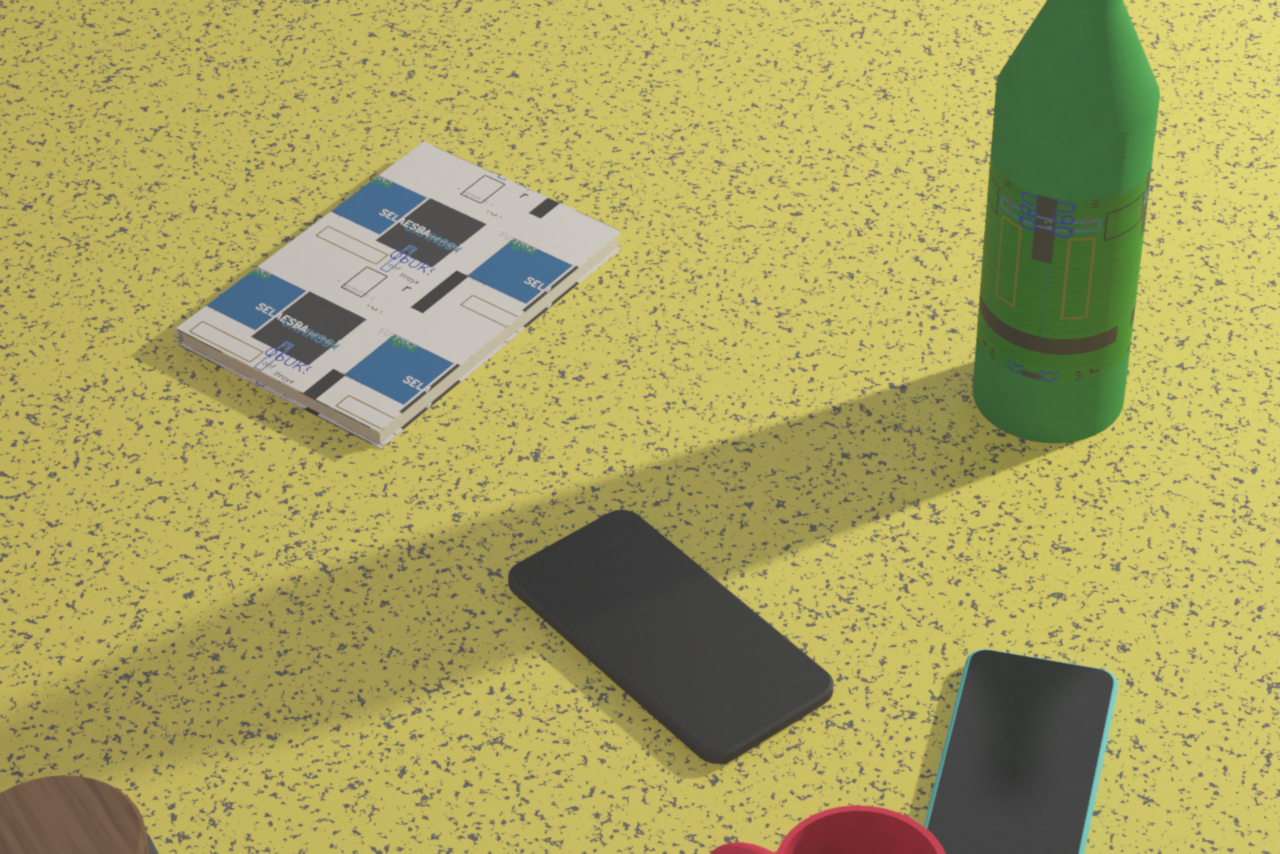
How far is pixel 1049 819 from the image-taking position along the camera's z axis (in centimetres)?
143.6

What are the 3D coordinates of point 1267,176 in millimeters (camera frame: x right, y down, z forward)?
(340, -136, 1795)

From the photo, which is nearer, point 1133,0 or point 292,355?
point 292,355

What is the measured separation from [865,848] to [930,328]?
0.429 metres

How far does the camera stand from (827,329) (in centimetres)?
170.0

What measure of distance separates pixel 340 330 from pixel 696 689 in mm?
308

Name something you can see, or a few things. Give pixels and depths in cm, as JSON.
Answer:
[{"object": "book", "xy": [399, 292], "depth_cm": 170.7}]

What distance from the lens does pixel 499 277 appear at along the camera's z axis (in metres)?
1.716

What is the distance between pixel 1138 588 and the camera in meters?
1.555

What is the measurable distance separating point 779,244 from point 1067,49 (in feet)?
0.953

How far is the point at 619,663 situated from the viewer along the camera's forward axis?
1.509 meters

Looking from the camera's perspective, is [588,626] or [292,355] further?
[292,355]

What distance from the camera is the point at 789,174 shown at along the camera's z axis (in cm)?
180.0

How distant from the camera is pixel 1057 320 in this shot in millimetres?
1581

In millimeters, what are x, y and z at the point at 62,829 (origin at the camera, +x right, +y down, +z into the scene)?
(-219, 153, 1255)

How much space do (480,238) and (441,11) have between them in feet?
0.758

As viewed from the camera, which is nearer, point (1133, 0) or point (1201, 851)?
point (1201, 851)

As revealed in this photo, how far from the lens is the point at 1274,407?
165.2cm
